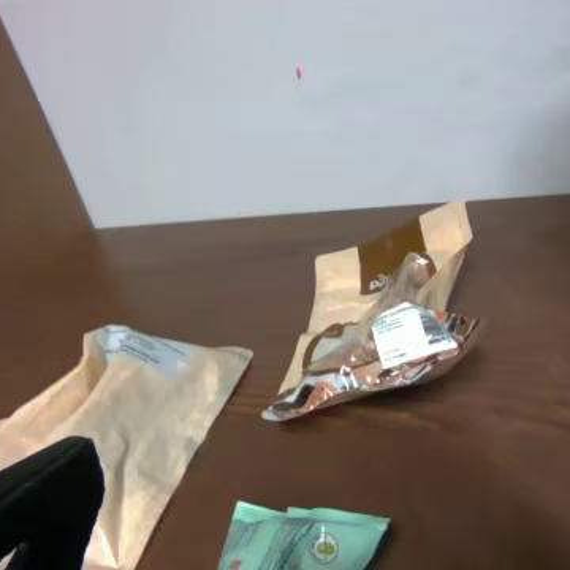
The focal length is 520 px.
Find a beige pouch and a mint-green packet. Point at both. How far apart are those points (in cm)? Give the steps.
Beige pouch: pixel (140, 398), depth ≈ 34.8 cm
Mint-green packet: pixel (301, 539), depth ≈ 23.2 cm
Offset across the image ≈ 12.6 cm
Depth offset = 34.8 - 23.2 = 11.6 cm
Distance = √(offset across the image² + depth offset²) = √(12.6² + 11.6²) = 17.1 cm
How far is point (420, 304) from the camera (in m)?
0.349
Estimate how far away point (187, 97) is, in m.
0.615
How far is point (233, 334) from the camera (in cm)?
45.4
